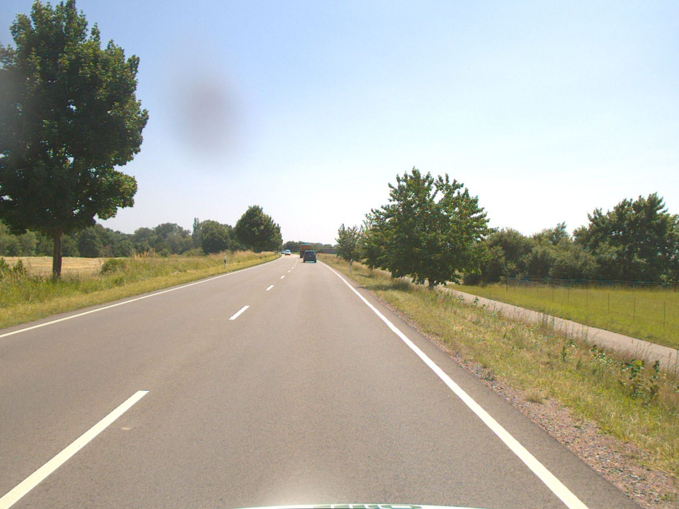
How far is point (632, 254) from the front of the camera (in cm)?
5567

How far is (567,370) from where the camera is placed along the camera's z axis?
10037mm

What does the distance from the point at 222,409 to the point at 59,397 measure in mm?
1821

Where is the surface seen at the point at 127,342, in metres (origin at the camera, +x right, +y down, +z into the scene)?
(-3.53, 1.39, 11.36)

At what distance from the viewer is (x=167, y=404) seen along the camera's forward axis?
6881mm

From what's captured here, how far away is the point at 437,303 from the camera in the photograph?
2255 cm

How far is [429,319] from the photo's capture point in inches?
641

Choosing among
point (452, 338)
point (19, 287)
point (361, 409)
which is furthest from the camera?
point (19, 287)

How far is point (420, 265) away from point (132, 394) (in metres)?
25.6

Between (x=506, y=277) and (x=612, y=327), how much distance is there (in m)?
29.3

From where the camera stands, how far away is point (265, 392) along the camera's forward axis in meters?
7.51

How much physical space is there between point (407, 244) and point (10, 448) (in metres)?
26.7

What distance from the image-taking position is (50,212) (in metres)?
22.5

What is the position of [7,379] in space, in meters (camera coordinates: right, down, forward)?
(-3.91, 1.40, 8.02)

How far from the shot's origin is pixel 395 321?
50.3ft

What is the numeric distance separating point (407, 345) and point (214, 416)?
5464 mm

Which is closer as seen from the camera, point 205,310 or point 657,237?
point 205,310

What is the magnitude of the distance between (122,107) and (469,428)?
19776 millimetres

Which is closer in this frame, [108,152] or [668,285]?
[108,152]

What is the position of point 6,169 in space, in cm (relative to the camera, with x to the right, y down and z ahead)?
(-1136, -278, 2323)

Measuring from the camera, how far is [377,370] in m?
8.96

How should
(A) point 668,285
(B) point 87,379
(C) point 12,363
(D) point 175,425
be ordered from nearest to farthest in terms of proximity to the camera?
1. (D) point 175,425
2. (B) point 87,379
3. (C) point 12,363
4. (A) point 668,285

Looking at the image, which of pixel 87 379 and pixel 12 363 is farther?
pixel 12 363
